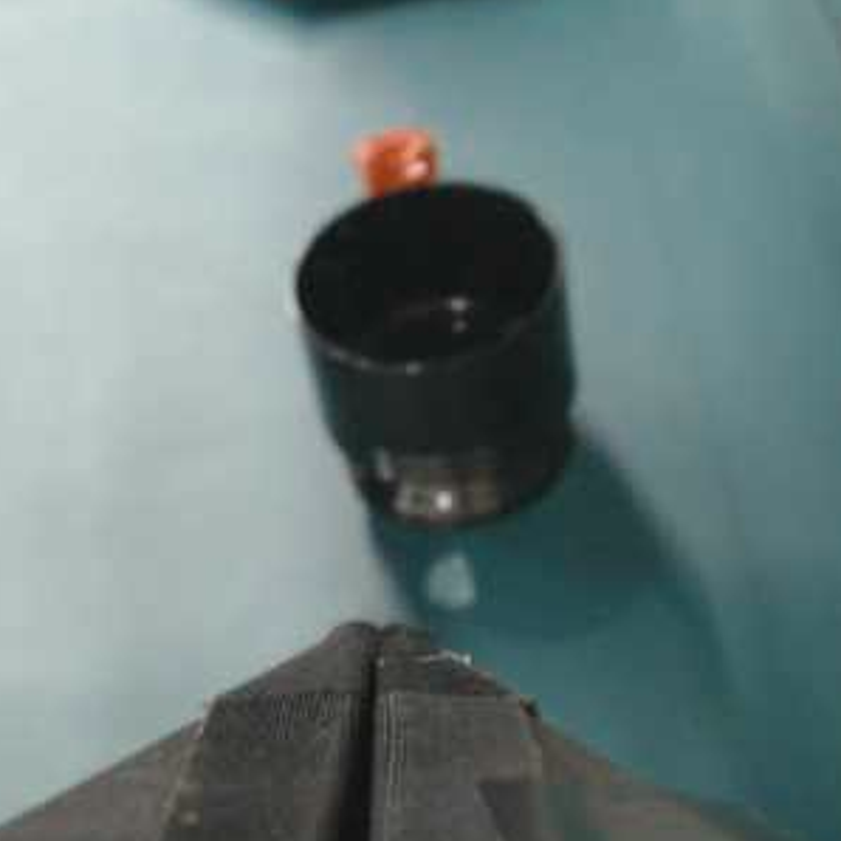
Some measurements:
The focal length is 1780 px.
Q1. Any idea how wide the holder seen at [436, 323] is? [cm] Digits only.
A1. 6.6

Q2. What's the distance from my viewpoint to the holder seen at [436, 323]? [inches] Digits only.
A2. 20.2

